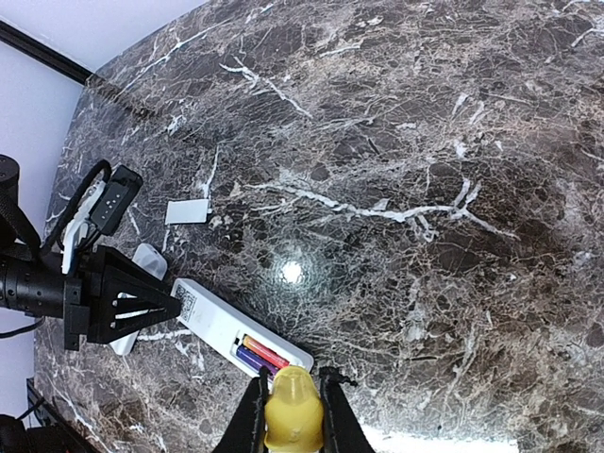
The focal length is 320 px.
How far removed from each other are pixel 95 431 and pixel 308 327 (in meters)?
0.379

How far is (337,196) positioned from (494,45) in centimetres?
19.7

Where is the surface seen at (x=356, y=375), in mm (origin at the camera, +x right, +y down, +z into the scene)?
(46, 107, 215)

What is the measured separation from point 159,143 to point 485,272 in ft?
1.236

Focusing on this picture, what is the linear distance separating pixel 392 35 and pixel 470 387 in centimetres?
30.2

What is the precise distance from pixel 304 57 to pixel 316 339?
267 mm

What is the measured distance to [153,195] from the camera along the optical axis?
0.360 metres

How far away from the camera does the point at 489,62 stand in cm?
21.3

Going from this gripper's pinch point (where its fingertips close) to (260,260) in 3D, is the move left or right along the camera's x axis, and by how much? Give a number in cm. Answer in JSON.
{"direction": "left", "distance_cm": 2.8}

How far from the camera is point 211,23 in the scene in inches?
15.64

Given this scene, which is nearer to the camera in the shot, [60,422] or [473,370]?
[473,370]

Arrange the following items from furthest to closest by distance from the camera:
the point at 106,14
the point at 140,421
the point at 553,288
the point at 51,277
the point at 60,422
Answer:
the point at 106,14
the point at 60,422
the point at 140,421
the point at 51,277
the point at 553,288

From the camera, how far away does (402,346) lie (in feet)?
0.673

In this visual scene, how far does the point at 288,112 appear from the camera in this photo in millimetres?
293

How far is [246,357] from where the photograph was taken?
23.4 cm

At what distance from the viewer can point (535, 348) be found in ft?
0.531

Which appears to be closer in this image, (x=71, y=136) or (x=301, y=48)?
(x=301, y=48)

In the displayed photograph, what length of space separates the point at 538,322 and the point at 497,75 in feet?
0.627

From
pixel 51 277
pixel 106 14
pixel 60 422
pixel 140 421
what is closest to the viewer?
pixel 51 277

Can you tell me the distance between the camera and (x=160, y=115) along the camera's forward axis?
0.393 metres

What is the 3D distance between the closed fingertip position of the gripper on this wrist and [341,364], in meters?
0.141

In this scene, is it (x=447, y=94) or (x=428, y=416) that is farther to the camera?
(x=447, y=94)

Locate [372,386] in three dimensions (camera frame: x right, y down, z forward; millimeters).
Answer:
(57, 113, 207)

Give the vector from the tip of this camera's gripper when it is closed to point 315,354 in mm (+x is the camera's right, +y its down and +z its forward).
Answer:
(17, 44, 138)

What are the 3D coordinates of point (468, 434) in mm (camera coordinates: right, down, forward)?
(120, 142, 167)

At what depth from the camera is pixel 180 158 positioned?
351 mm

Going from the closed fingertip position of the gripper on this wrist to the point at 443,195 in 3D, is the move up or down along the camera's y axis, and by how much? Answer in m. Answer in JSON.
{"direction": "up", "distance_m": 0.074}
